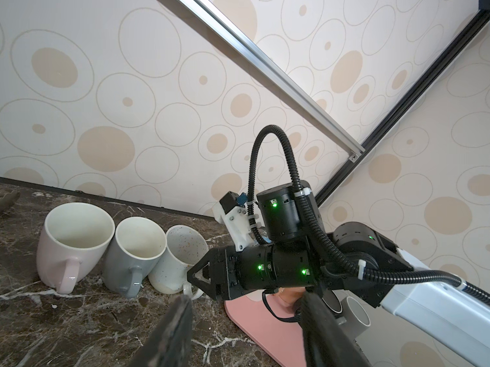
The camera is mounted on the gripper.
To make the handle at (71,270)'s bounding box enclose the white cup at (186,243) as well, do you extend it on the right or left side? right
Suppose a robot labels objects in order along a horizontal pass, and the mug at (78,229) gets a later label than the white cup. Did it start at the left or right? right
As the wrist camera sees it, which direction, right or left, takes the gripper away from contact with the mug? right
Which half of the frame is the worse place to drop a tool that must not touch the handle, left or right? left
